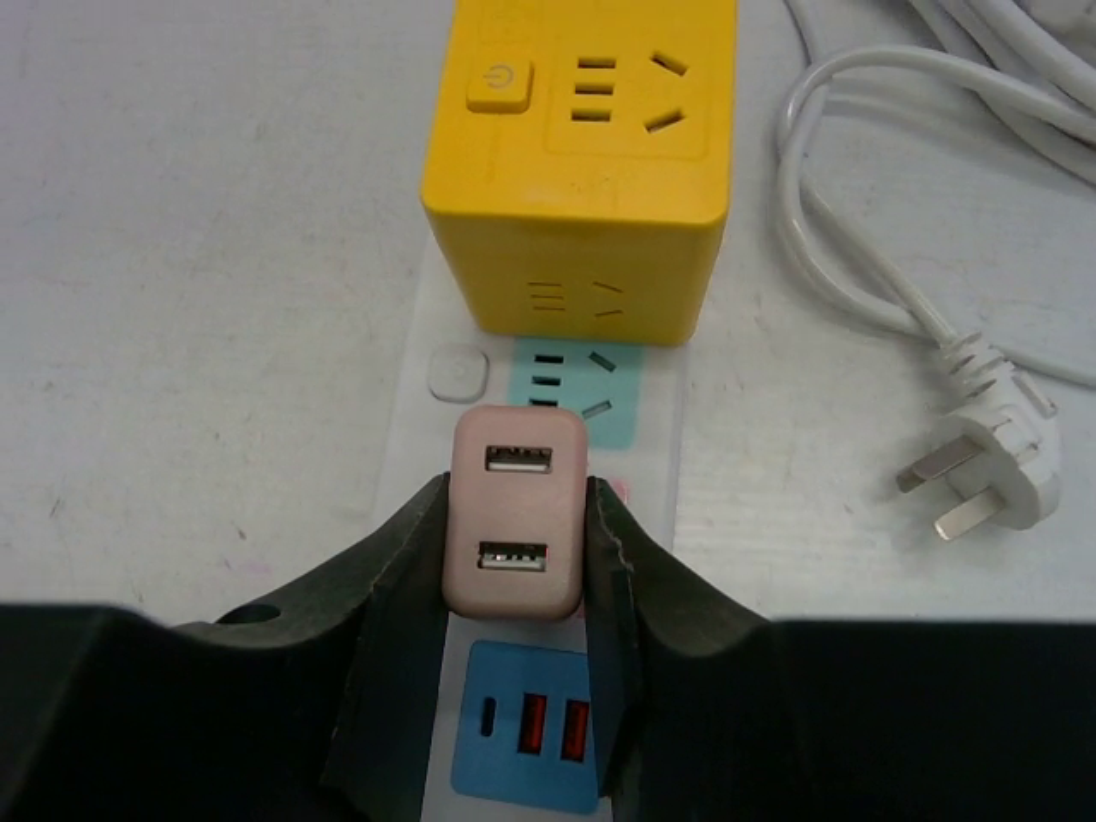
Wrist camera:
> Of the teal socket and the pink plug, which is a longer way from the camera?
teal socket
> What's the biggest dimension of the pink plug (cm)? No need to be exact. Leave out the unit.
4
> Could you estimate how far the blue USB module is from the camera (cm)? No need to be exact. Leave out the unit.
15
> Does the pink plug stretch wider than 4.3 centimetres? (Y/N)
N
> Roughly how far is the pink plug near (514, 511) from the yellow cube near (583, 163) in the actual scene (cm)? No need to be exact. Leave out the unit.
6
> The yellow cube — depth (cm)? No need to be exact. Leave out the unit.
12
